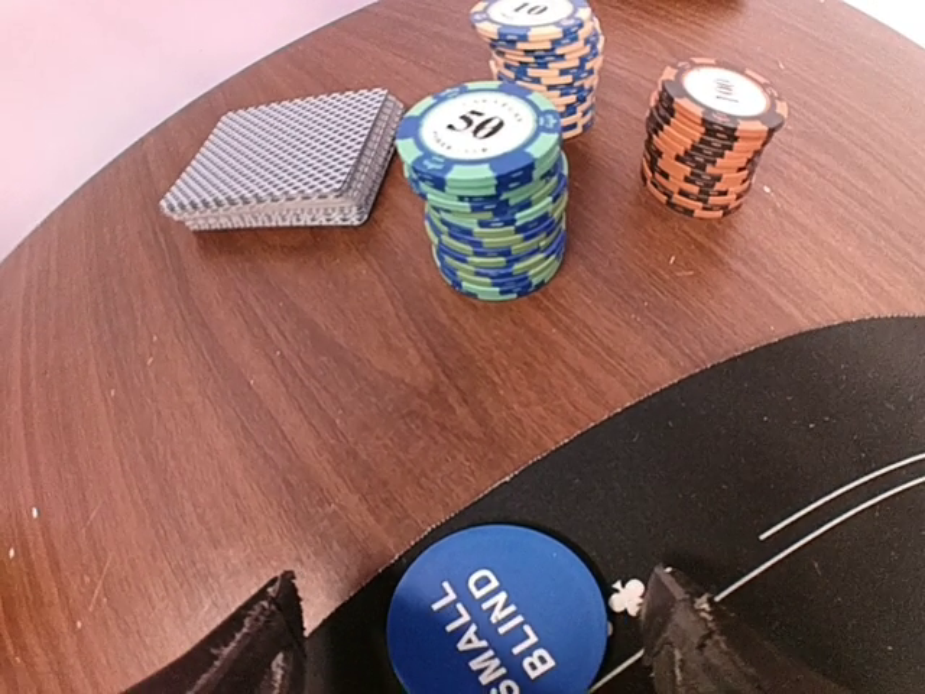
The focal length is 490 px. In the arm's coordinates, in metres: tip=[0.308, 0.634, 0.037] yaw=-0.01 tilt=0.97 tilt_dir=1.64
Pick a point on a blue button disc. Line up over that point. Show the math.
Blue button disc: at (499, 610)
Where the gripper would land: (480, 606)
Offset right in the image ≈ 0.004 m
Offset up in the image ≈ -0.001 m
Image right, in the arm's axes = (cos(yaw), sin(yaw)) = (cos(-0.01), sin(-0.01)) = (1.000, -0.010)
Image up, in the arm's axes = (-sin(yaw), cos(yaw)) = (0.010, 1.000)
Move = offset right × image right + offset up × image up = 0.004 × (1.000, -0.010) + (-0.001) × (0.010, 1.000) = (0.004, -0.001) m
New position = tip + move = (0.308, 0.634) + (0.004, -0.001) = (0.312, 0.633) m
Distance to move = √(0.004² + (-0.001)²) = 0.004 m
Already lined up (within 0.02 m)? 0.004 < 0.02, so yes
